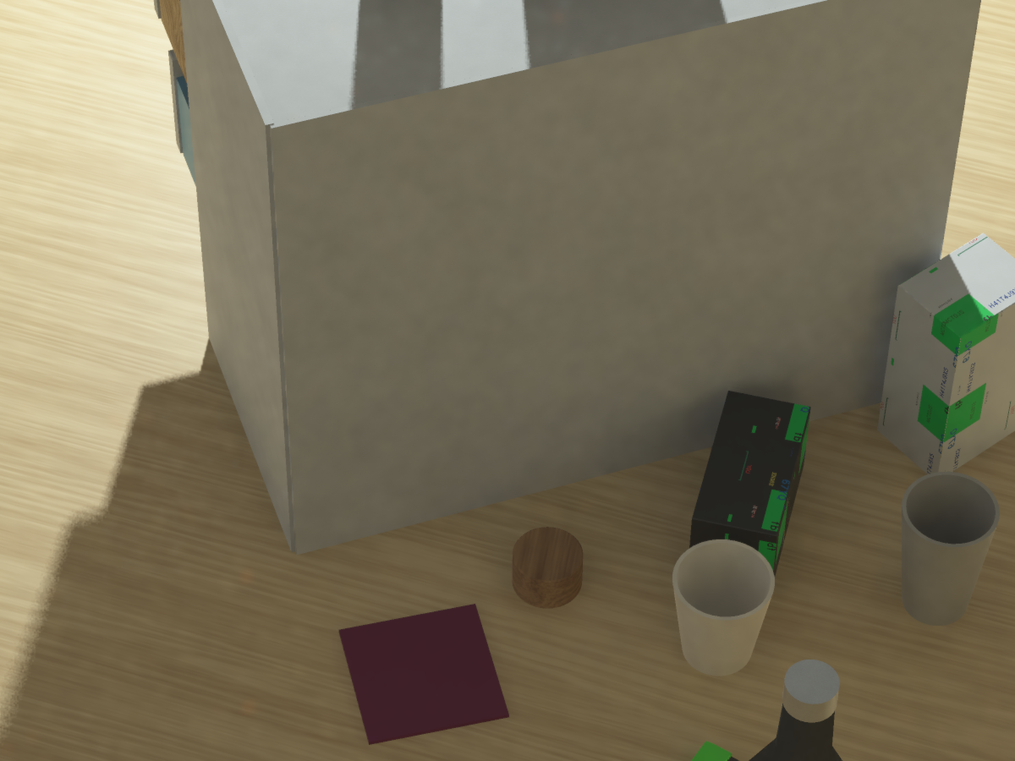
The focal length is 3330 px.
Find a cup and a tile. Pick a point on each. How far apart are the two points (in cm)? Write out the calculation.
Cup: pixel (721, 604), depth: about 240.3 cm
Tile: pixel (423, 674), depth: about 238.0 cm
Offset in the image plane: about 21.9 cm
Depth offset = 240.3 - 238.0 = 2.3 cm
Total distance = sqrt(offset in the image plane^2 + depth offset^2) = sqrt(21.9^2 + 2.3^2) = 22.0 cm
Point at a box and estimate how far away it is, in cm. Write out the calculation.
Pixel: (752, 474)
Edges: (706, 469), (796, 492)
Size in pixels = sqrt((796 - 706)^2 + (492 - 469)^2) = 93 px
True size: about 6.8 cm
Depth = focal length * true size / size in pixels = 3330 * 6.8 / 93 = 243.5 cm
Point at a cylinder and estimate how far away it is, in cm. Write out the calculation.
Pixel: (547, 567)
Edges: (545, 608), (549, 527)
Size in pixels = sqrt((549 - 545)^2 + (608 - 527)^2) = 81 px
True size: about 5.9 cm
Depth = focal length * true size / size in pixels = 3330 * 5.9 / 81 = 242.6 cm
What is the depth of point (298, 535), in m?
2.44
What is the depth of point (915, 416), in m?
2.48
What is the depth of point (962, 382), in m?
2.43
